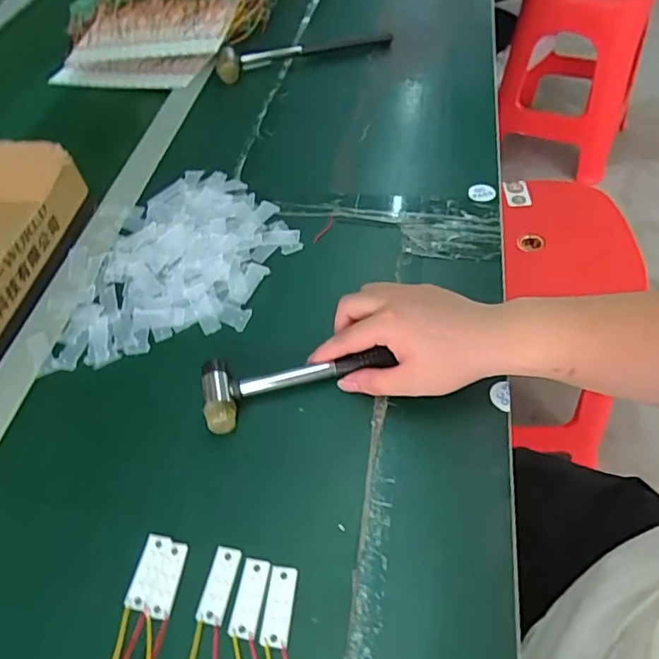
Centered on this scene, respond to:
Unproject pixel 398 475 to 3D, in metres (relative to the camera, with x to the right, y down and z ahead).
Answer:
(0.050, 0.106, 0.404)

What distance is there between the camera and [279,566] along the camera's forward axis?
1.202 ft

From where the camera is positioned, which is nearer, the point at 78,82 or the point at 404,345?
the point at 404,345

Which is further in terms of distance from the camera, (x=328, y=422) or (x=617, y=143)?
(x=617, y=143)

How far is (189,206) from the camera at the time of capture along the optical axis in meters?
0.580

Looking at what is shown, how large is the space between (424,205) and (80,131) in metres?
0.576

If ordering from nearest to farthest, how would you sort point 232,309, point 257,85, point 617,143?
point 232,309, point 257,85, point 617,143

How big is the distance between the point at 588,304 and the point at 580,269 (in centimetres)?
55.9

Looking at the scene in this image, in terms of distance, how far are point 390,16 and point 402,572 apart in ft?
3.037

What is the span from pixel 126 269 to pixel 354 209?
9.44 inches

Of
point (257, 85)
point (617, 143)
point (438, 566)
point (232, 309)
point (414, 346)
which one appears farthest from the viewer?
point (617, 143)

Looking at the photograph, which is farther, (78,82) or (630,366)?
(78,82)

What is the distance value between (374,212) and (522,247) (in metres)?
0.421

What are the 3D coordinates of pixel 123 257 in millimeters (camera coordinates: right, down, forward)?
(-205, -72, 550)

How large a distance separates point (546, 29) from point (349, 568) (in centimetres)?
167.7

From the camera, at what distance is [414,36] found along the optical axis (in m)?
0.957

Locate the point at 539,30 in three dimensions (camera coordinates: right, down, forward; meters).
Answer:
(0.589, -0.840, 1.587)

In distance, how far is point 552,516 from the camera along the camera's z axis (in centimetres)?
49.6

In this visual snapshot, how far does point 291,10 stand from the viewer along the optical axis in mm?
971

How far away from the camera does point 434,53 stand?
0.937m

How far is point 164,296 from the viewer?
1.680 feet

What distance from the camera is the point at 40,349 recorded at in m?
0.491

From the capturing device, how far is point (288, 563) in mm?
368
